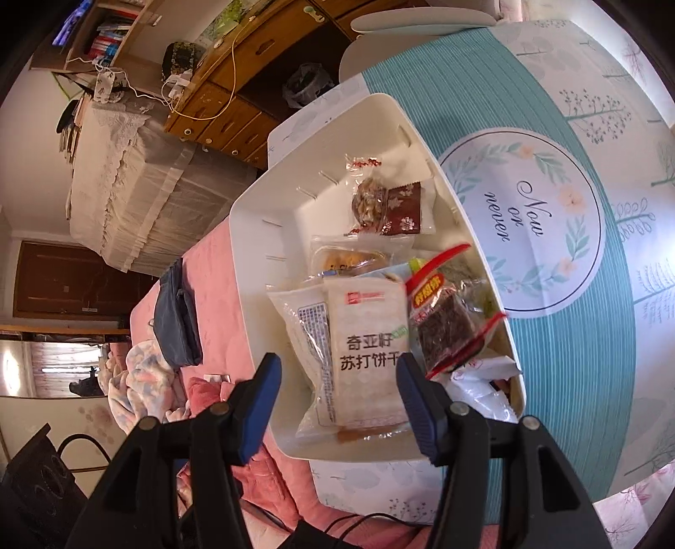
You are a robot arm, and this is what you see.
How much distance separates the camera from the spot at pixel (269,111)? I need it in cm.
95.3cm
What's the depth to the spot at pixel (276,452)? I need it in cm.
55.4cm
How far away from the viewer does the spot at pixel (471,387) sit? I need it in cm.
14.5cm
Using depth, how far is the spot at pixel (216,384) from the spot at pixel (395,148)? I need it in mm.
754mm
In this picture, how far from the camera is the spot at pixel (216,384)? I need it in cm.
68.4cm
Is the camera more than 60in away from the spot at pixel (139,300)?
Yep
